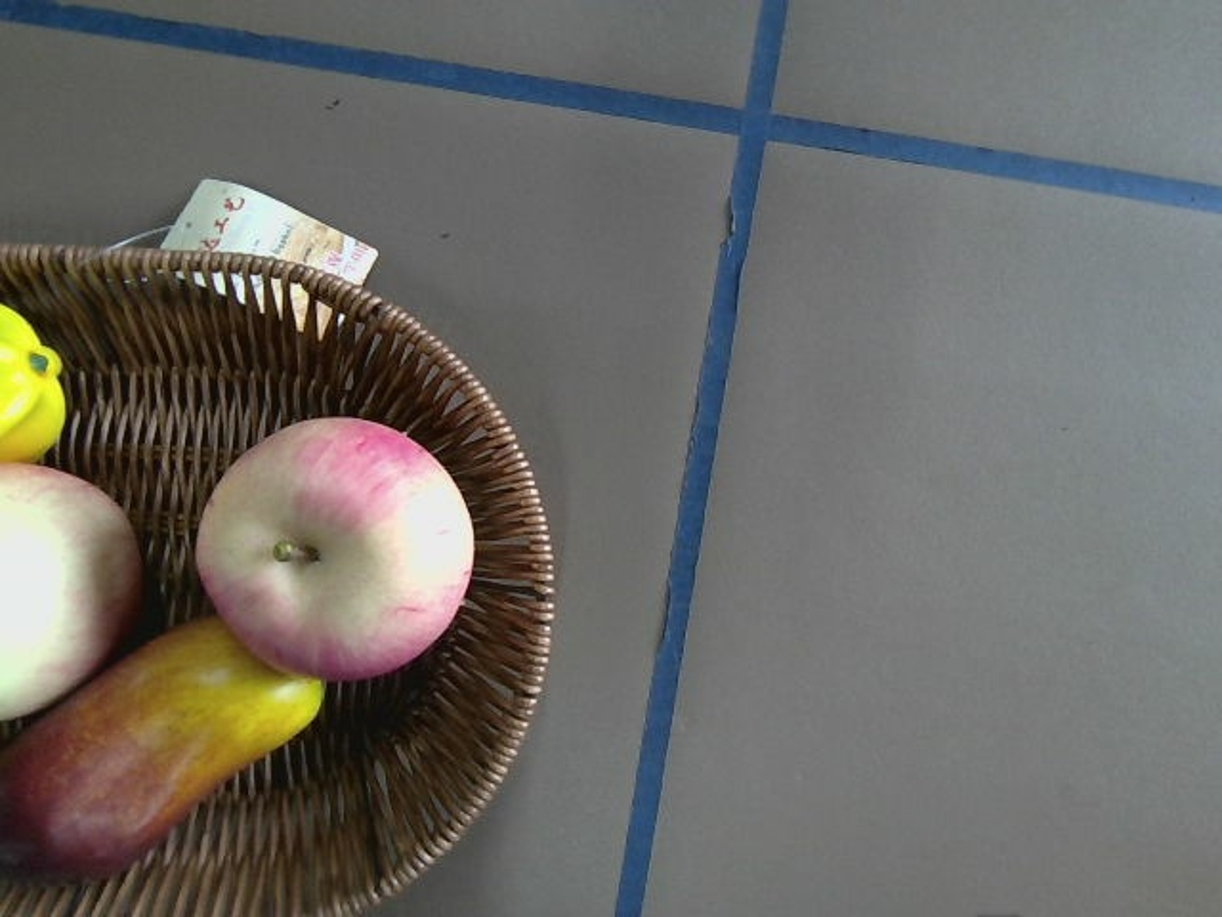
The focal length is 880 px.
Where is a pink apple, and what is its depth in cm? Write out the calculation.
Location: (337, 543)
Edge pixels: (244, 455), (431, 643)
Size in pixels = sqrt((431 - 244)**2 + (643 - 455)**2) = 265 px
Actual size ~ 7.9 cm
Depth = focal length * actual size / size in pixels = 880 * 7.9 / 265 = 26.2 cm
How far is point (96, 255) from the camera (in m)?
0.285
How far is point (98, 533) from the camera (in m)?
0.287
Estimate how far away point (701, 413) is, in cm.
33.5
